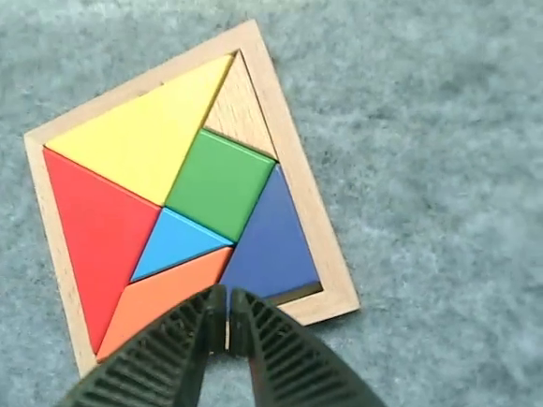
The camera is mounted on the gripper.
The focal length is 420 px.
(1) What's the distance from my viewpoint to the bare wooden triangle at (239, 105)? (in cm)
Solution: about 17 cm
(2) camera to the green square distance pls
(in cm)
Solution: about 17 cm
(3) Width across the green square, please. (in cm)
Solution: about 3 cm
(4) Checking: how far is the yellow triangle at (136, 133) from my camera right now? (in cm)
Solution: about 18 cm
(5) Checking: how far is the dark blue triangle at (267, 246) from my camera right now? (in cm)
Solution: about 16 cm
